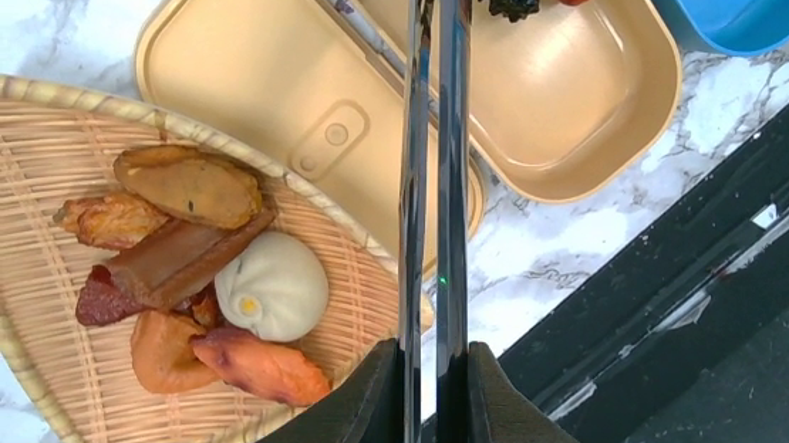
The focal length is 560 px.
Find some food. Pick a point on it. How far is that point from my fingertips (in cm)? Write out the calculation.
Where the fingertips would meet: at (434, 354), depth ≈ 14.9 cm
Food: at (273, 287), depth ≈ 27.2 cm
Ahead = object depth − fingertip depth = 27.2 − 14.9 = 12.3 cm
Right of the fingertips ≈ -8.4 cm
Down from the fingertips ≈ -1.7 cm
Straight-line distance = √(ahead² + right² + down²) = √(12.3² + (-8.4)² + (-1.7)²) = 15.0 cm
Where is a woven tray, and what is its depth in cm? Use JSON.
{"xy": [64, 135], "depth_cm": 25.0}
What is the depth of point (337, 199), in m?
0.295
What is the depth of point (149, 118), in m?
0.244
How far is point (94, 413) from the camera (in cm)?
31.2
